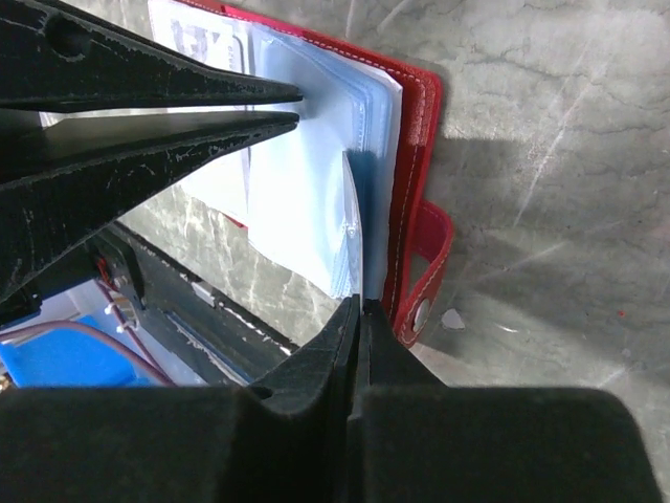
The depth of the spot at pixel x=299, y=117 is 16 centimetres.
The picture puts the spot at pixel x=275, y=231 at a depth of 21 centimetres.
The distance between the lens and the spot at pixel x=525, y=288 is 14 centimetres.
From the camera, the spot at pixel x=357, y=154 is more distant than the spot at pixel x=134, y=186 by 4 centimetres.
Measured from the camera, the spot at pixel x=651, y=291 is 11 centimetres away.
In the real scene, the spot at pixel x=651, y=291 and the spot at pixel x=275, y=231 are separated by 15 centimetres, point to point.
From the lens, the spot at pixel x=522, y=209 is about 13 centimetres away.
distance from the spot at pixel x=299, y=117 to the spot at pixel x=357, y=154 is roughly 3 centimetres
